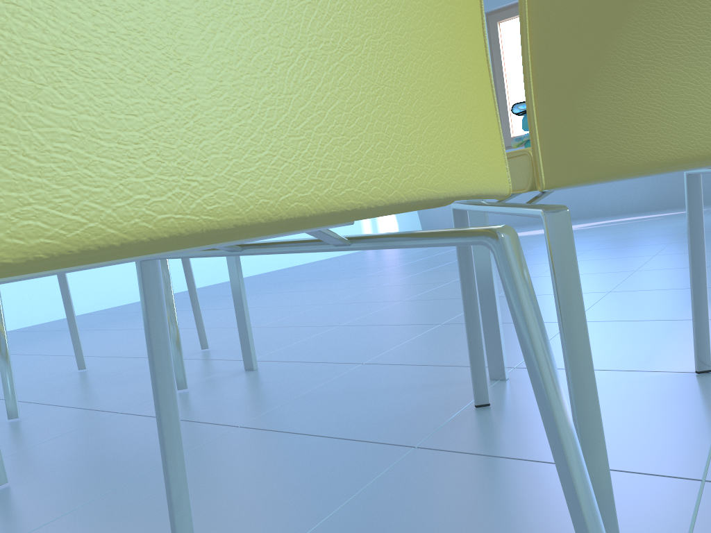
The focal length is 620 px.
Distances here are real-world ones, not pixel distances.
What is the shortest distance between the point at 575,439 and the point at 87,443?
973 mm

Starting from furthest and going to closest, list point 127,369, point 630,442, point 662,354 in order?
point 127,369 → point 662,354 → point 630,442

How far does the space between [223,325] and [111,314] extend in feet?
4.19

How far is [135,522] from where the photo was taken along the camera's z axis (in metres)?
0.75

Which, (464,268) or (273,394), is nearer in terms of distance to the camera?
(464,268)

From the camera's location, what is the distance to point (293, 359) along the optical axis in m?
1.53

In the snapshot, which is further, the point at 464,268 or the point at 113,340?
the point at 113,340

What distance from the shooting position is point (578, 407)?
1.76 ft

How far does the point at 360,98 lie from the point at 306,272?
152 inches

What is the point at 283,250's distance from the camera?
0.47 m

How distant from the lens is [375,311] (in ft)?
6.78

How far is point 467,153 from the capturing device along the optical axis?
0.96 ft

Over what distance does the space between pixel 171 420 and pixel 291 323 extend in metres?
1.46

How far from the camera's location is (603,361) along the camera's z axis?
1.13m

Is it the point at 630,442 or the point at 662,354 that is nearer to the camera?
the point at 630,442

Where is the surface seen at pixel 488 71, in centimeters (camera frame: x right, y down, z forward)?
(8, -11, 36)

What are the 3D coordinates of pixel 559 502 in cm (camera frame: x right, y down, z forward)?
(22, 25, 65)

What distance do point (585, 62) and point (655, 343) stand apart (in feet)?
2.73

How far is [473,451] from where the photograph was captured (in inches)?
32.2

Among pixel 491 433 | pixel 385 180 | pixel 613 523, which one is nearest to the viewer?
pixel 385 180

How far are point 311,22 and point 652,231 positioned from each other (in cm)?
360

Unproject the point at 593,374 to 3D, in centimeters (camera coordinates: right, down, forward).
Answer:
(21, 9, 54)

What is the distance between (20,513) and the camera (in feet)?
2.73
